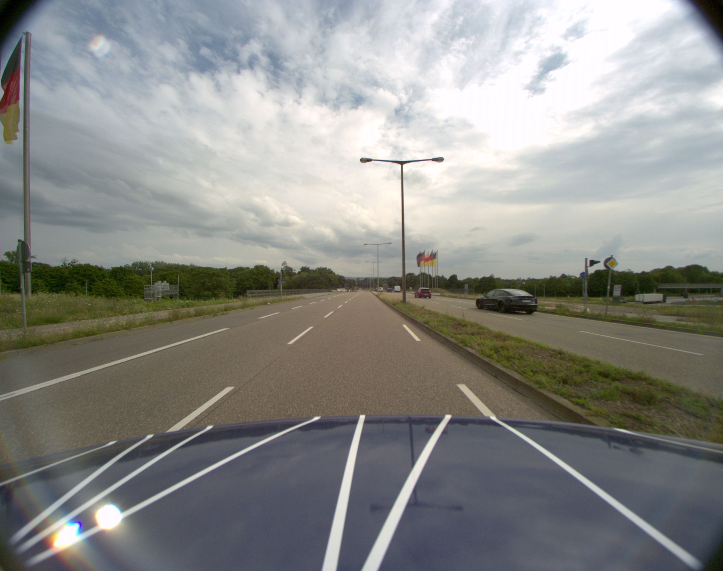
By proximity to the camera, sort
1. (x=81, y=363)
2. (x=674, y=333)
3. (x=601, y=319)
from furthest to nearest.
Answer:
(x=601, y=319) > (x=674, y=333) > (x=81, y=363)

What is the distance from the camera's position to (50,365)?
20.3 ft

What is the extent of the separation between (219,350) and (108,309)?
41.8 feet

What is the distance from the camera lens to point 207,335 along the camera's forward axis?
9.39 meters

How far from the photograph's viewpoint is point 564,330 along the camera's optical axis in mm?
9396

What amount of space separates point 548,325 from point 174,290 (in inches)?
2251

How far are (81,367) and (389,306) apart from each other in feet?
50.9

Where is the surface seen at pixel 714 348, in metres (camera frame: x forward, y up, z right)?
(6.80, -1.62, 9.42)

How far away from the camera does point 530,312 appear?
12744mm

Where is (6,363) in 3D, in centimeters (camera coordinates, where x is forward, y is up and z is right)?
(653, -192, -916)

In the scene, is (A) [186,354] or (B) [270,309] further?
(B) [270,309]

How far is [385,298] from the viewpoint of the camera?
24313mm

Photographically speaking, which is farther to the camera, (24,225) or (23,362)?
(24,225)

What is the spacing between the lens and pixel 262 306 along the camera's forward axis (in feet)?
72.5

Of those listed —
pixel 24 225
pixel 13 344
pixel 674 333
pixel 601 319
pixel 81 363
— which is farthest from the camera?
pixel 24 225

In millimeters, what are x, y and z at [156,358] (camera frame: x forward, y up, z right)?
(6483, -1781, -5282)

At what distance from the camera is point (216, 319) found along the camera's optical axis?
556 inches

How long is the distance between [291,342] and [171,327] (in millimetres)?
7701

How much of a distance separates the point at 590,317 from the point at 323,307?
53.4 ft

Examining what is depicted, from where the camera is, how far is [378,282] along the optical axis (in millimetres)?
52176

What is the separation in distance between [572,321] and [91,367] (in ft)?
57.5

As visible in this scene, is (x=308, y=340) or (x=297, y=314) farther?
(x=297, y=314)

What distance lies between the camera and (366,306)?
66.3 ft
